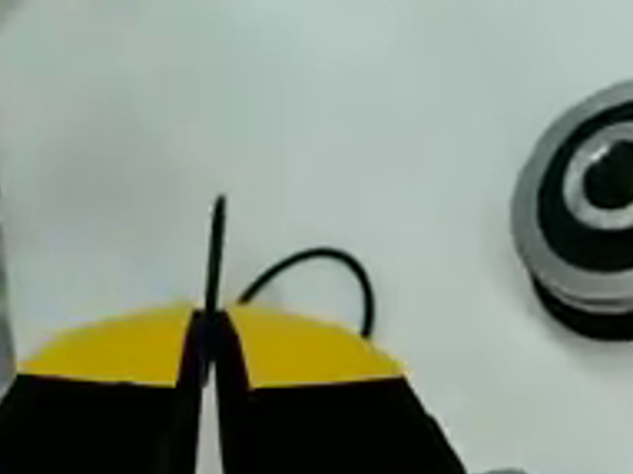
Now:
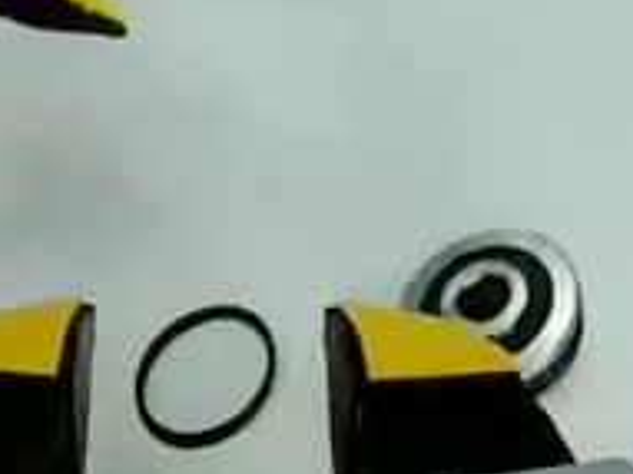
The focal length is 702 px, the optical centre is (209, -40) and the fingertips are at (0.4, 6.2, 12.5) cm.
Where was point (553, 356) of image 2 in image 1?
out of view
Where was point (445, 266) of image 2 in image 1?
[565, 140]
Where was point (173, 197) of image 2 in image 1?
[250, 139]
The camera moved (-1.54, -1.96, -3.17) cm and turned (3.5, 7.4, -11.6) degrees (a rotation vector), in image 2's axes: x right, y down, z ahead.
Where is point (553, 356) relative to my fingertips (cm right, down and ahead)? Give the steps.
Match in image 1: out of view, so can't triangulate
Estimated depth ≈ 11.4 cm
Right of the camera ≈ 7.0 cm
Down from the camera ≈ 8.1 cm
Offset = (right, down, depth) − fingertips = (7.0, 8.1, 11.4) − (0.4, 6.2, 12.5) = (6.6, 1.9, -1.1) cm
Between the fingers? no
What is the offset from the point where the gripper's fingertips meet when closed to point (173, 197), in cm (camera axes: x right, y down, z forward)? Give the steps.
Match in image 1: (250, 139)
Lens distortion: small
Without the rotation = (250, 139) rotated by (-3.5, -7.4, 11.6) degrees = (118, 182)
Shift in x = 118 − 173 = -55 px
Pixels from centre = 118 − 209 = -91 px
Depth = (focal length × move right − pixels from centre × move ahead) ÷ shift = (702 × (-1.54) − (-91) × (-3.17)) ÷ (-55) = (-1081.08 − 288.47) ÷ (-55) = -1369.55 ÷ (-55) = 24.9 cm
Right of the camera ≈ -1.3 cm
Down from the camera ≈ 8.7 cm
Offset = (right, down, depth) − fingertips = (-1.3, 8.7, 24.9) − (0.4, 6.2, 12.5) = (-1.7, 2.5, 12.4) cm
Between the fingers? no
